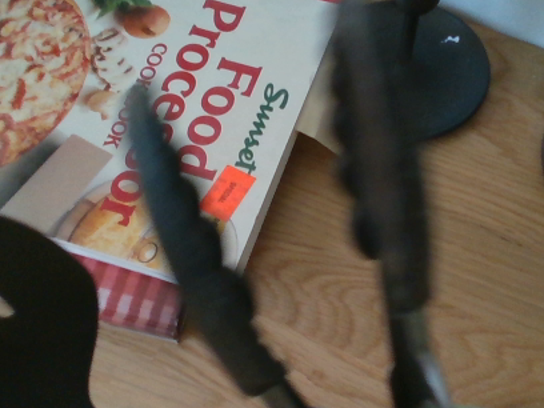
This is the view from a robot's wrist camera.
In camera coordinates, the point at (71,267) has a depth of 22.1 centimetres.
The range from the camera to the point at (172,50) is 47.9 centimetres.
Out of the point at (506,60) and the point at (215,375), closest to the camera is the point at (215,375).
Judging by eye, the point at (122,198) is 44.1 centimetres from the camera.
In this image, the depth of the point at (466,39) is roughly 50.6 centimetres.
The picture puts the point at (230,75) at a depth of 47.0 centimetres.
